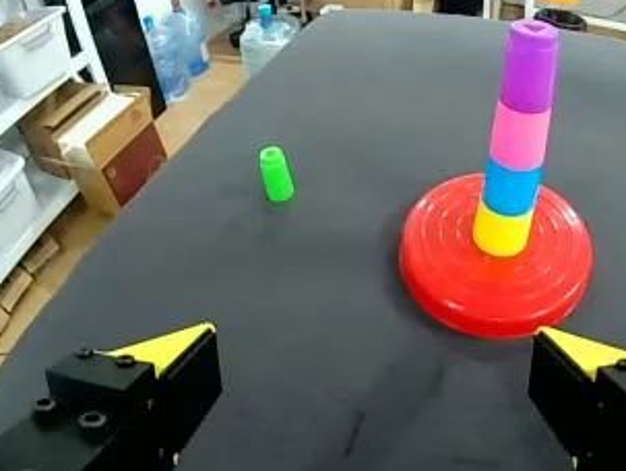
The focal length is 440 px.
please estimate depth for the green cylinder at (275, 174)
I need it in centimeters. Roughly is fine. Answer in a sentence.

The depth of the green cylinder at (275, 174) is 47cm.

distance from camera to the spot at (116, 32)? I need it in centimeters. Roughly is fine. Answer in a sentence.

The spot at (116, 32) appears at a camera distance of 198cm.

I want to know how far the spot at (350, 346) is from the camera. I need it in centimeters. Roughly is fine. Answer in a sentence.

The spot at (350, 346) lies at roughly 35cm from the camera.

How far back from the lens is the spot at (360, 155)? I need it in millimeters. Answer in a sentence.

In this image, the depth of the spot at (360, 155) is roughly 525mm.

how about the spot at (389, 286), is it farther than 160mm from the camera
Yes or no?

Yes

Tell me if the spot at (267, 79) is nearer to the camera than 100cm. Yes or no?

Yes

